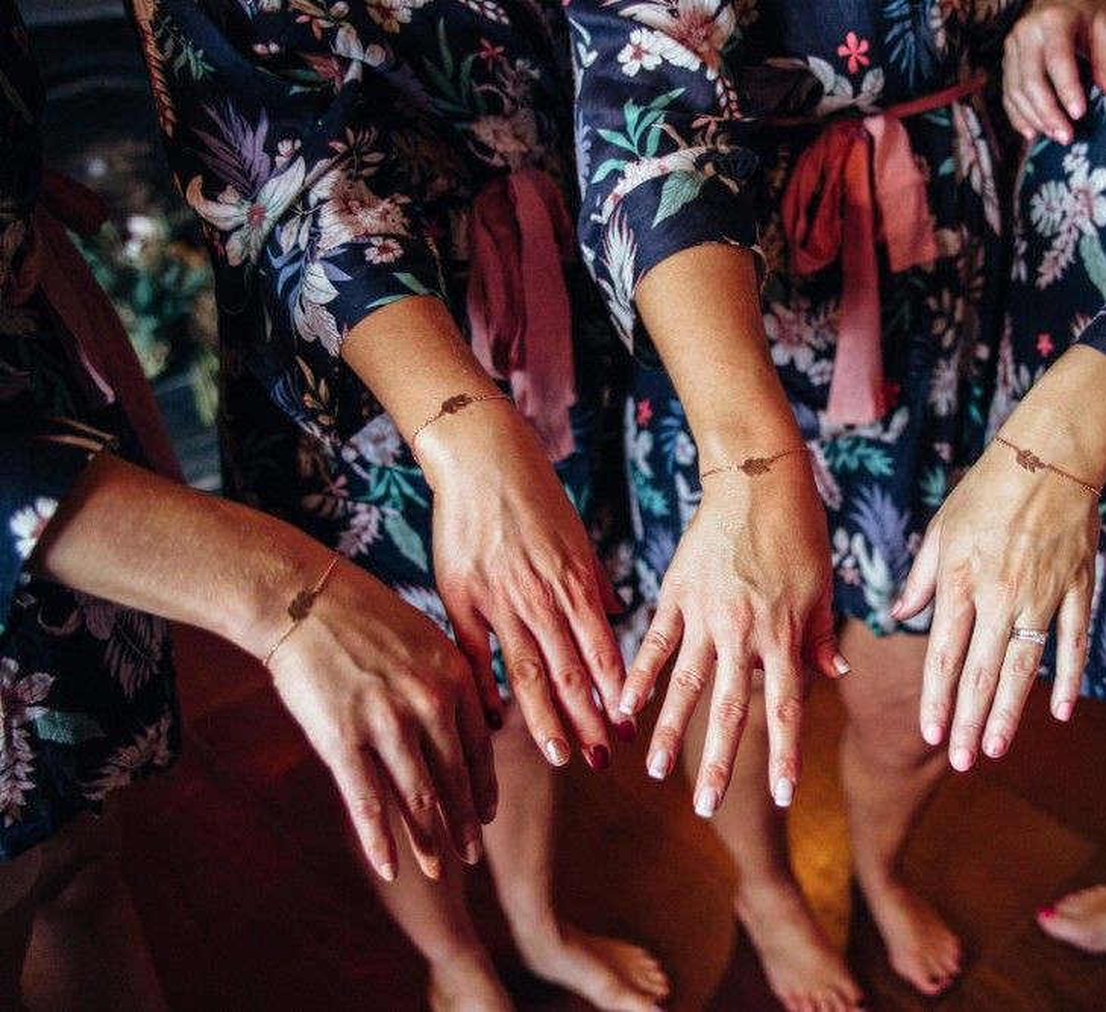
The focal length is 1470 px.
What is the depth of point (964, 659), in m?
0.687
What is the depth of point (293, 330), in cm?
72.3
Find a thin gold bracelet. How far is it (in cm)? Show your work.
Location: (302, 606)
Opposite edges: (264, 663), (337, 553)
Size in the image = sqrt((337 - 264)**2 + (663 - 553)**2) = 132 px
Actual size ~ 5.8 cm
Depth = focal length * actual size / size in the image = 1470 * 5.8 / 132 = 64.6 cm
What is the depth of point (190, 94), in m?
0.712
